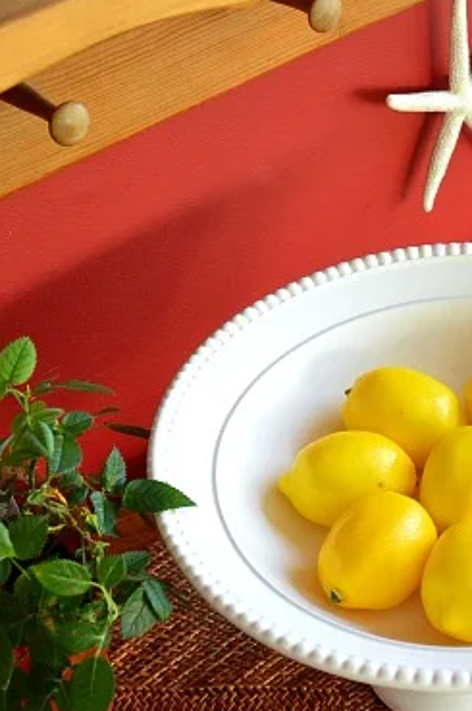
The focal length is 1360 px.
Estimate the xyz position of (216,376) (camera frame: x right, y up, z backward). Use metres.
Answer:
(-0.01, -0.02, -0.96)

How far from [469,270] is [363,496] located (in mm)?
246

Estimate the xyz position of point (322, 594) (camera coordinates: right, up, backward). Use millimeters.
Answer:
(54, -150, -848)

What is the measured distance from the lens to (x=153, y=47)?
2.99ft

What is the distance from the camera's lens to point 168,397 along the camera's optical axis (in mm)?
919

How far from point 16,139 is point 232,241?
0.31 metres

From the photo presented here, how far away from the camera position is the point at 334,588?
2.72ft

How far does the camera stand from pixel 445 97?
45.9 inches

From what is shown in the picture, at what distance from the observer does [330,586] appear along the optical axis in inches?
32.8

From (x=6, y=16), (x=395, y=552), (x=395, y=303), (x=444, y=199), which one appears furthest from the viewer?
(x=444, y=199)

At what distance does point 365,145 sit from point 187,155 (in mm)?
191

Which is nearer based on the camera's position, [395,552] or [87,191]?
[395,552]

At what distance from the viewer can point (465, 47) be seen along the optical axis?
1.15 meters

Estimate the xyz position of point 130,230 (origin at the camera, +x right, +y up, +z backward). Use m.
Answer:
(-0.08, 0.09, -1.07)

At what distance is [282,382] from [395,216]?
0.34 m

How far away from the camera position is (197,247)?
1122mm

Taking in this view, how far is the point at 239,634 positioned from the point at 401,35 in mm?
518

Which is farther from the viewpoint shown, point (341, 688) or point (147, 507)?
point (341, 688)

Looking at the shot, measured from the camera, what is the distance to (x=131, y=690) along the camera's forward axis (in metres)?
0.97

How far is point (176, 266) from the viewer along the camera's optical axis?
44.0 inches

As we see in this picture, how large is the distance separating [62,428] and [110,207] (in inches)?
10.6

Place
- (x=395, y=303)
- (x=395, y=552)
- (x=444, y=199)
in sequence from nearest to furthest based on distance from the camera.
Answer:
(x=395, y=552), (x=395, y=303), (x=444, y=199)

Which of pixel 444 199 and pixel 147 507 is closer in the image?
pixel 147 507
